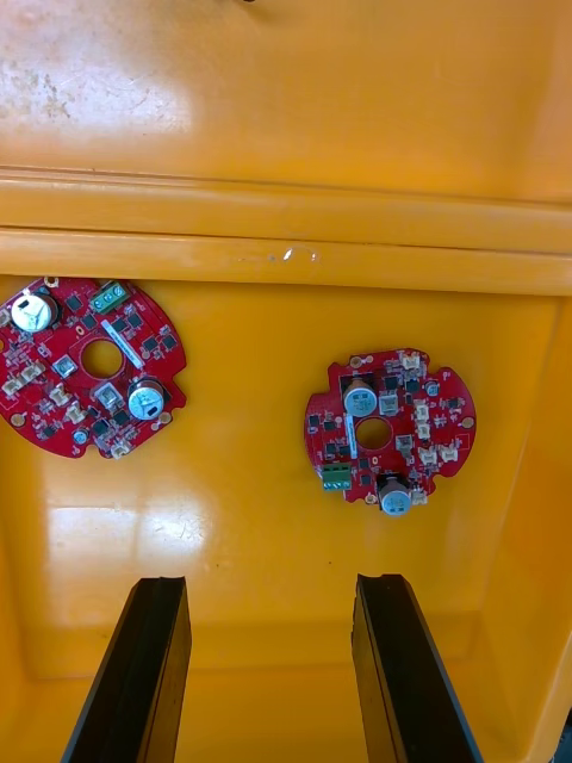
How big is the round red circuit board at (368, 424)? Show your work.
Physical span ≈ 9.0 cm
Edges: (305, 423), (475, 428)
Span in pixels = sqrt((475 - 305)^2 + (428 - 423)^2) = 170 px
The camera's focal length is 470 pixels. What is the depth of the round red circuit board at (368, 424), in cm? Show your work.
Depth = focal length * physical span / span in pixels = 470 * 9.0 / 170 = 24.9 cm
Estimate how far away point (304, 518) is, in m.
0.276
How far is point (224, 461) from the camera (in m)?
0.259
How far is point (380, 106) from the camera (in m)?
0.206
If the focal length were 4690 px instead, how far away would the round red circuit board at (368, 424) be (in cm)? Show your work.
Depth = focal length * physical span / span in pixels = 4690 * 9.0 / 170 = 248.3 cm
